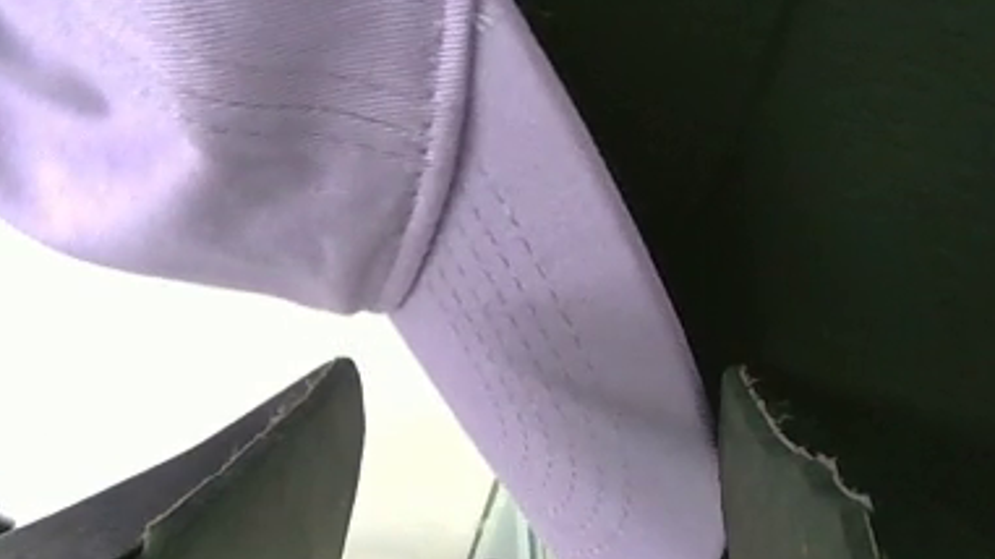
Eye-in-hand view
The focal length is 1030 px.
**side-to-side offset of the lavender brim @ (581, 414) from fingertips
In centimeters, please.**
0.6 to the right

